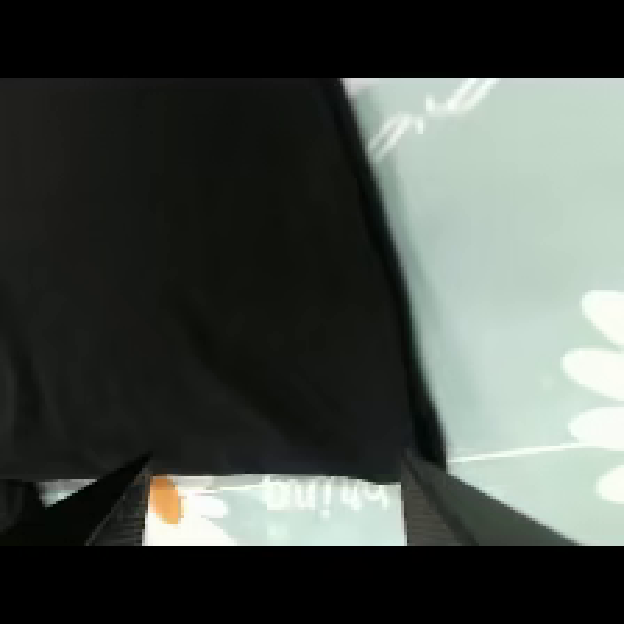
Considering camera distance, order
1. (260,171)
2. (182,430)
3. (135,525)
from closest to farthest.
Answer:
1. (135,525)
2. (260,171)
3. (182,430)

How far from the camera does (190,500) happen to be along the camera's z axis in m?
0.38

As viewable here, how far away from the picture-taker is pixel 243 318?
0.28 metres

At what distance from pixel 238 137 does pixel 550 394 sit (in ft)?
0.48

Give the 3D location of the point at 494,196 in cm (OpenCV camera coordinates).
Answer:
(7.0, -4.7, 20.0)

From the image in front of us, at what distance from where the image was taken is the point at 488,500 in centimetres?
15.7

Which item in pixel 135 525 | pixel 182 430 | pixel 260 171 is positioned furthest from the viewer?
pixel 182 430

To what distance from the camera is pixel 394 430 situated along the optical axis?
254 millimetres

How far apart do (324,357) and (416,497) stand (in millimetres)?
93

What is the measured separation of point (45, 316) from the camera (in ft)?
1.26

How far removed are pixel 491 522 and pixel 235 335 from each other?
0.543 ft

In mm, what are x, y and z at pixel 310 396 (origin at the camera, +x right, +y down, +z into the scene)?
(17, 22, 275)

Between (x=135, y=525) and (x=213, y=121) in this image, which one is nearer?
(x=135, y=525)

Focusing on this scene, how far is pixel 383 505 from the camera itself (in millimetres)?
277

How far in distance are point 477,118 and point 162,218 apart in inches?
5.80

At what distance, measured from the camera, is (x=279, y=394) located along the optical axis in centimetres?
28.4

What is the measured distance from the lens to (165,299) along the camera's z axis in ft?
1.01

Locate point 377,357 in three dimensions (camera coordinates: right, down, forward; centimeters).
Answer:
(4.1, 0.4, 24.5)

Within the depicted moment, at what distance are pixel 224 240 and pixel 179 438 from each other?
0.12 m

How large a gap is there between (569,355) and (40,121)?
26.9 centimetres

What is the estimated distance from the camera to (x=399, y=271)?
23.0 centimetres

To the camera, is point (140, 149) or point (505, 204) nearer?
point (505, 204)
